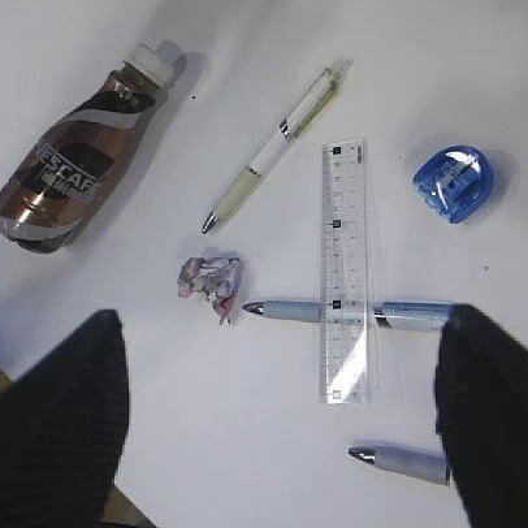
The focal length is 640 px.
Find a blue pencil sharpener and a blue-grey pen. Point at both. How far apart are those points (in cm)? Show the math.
Blue pencil sharpener: at (453, 182), depth: about 35.8 cm
Blue-grey pen: at (406, 316), depth: about 35.9 cm
Gap across the image: about 8.0 cm
Depth gap = 35.9 - 35.8 = 0.1 cm
Total distance = sqrt(gap across the image^2 + depth gap^2) = sqrt(8.0^2 + 0.1^2) = 8.0 cm
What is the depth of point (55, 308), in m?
0.483
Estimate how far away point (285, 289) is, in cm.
40.5
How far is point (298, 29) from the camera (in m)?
0.452
